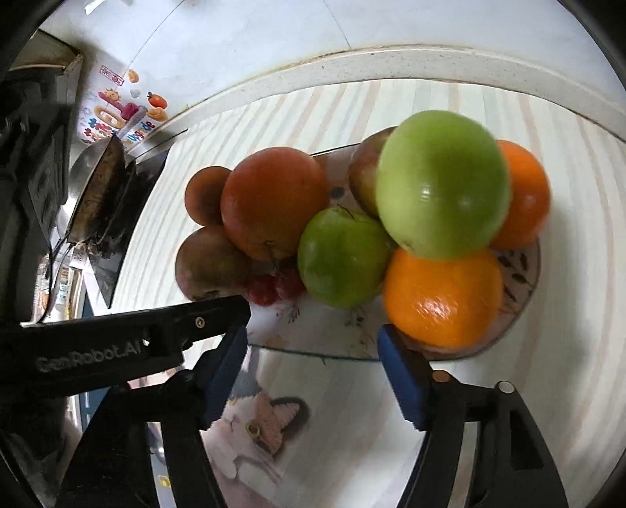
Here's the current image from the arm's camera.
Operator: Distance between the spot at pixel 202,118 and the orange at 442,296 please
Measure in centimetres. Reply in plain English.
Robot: Straight-line distance, the spot at pixel 202,118 to the orange at 442,296: 53.3 centimeters.
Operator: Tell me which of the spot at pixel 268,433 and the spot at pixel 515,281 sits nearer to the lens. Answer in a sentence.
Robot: Checking the spot at pixel 268,433 against the spot at pixel 515,281, the one with less depth is the spot at pixel 515,281.
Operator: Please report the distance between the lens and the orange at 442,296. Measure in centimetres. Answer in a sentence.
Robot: The depth of the orange at 442,296 is 9.1 centimeters.
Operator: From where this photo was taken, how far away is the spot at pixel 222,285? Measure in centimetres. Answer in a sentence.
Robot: The spot at pixel 222,285 lies at roughly 16.5 centimeters from the camera.
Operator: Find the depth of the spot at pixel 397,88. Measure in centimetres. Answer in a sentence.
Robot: Relative to the camera, the spot at pixel 397,88 sits at a depth of 20.6 centimeters.
